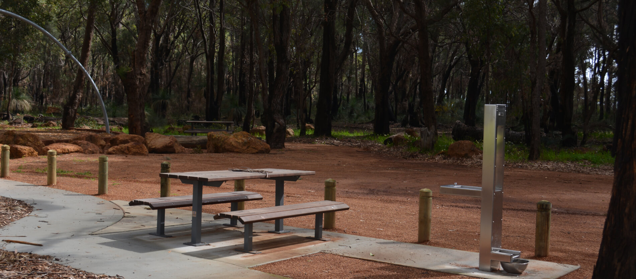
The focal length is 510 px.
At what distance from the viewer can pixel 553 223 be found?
788 centimetres

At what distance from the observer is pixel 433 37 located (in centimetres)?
3042

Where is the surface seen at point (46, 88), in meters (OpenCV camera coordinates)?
(-32.49, -6.08, 60.62)

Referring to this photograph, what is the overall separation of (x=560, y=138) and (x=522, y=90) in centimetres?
427

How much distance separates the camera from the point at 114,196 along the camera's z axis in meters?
9.02

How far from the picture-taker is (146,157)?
16406 mm

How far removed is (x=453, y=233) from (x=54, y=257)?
189 inches

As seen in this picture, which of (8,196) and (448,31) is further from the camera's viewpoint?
(448,31)

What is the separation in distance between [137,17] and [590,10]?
29.2 m

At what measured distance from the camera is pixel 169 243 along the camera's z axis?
18.8 feet

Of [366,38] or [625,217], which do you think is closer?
[625,217]

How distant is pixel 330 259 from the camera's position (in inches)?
207

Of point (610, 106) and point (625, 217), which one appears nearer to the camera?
point (625, 217)

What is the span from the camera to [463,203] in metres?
9.85

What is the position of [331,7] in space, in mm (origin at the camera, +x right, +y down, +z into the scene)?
(687, -6680, 25703)

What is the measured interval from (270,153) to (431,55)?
22.9 meters

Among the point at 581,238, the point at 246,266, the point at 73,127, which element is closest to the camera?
the point at 246,266

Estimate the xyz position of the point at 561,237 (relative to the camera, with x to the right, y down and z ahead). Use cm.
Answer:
(326, 131, 678)

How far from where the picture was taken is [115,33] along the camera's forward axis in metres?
34.6

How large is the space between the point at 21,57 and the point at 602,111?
4673cm

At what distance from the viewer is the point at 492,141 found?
15.6 ft

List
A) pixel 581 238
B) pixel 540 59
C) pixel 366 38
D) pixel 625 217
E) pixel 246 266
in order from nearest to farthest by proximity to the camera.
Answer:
pixel 625 217, pixel 246 266, pixel 581 238, pixel 540 59, pixel 366 38

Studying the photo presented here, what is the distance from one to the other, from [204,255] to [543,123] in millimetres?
24041
